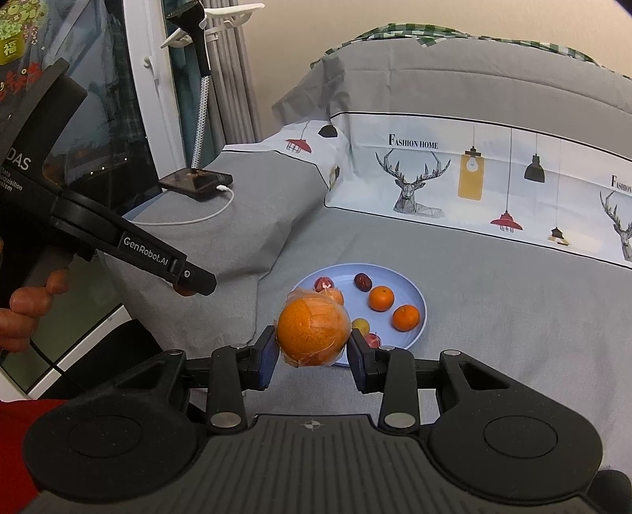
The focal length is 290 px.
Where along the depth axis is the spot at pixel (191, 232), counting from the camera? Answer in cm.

39.5

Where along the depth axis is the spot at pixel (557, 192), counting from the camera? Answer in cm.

51.0

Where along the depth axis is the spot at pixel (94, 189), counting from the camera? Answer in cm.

109.0

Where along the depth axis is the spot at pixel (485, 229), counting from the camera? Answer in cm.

56.1

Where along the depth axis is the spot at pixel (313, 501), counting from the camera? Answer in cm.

3.6

